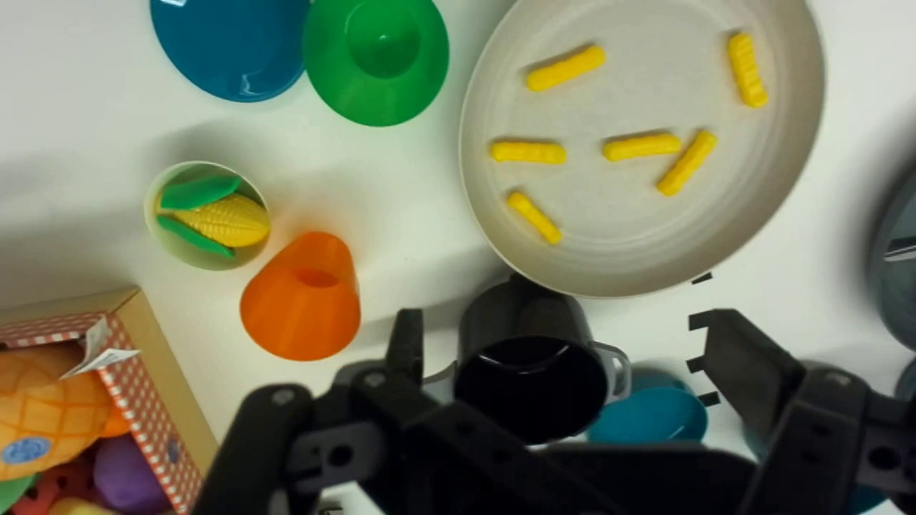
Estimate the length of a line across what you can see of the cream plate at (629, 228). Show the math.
Actual size: about 24.8 cm
Edge pixels: (459, 149), (811, 149)
Size in pixels = 811 - 459 = 352 px
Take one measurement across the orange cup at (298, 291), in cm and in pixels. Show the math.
Actual size: about 7.6 cm
Edge pixels: (269, 262), (350, 342)
Size in pixels = sqrt((350 - 269)^2 + (342 - 262)^2) = 114 px
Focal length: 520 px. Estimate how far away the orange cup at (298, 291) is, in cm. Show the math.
Distance from the camera = focal length * actual size / size in pixels = 520 * 7.6 / 114 = 34.7 cm
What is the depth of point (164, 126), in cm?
36.0
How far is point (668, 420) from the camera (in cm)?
49.7
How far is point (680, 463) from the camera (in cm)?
9.2
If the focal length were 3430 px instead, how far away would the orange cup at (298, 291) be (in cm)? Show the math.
Distance from the camera = focal length * actual size / size in pixels = 3430 * 7.6 / 114 = 228.7 cm
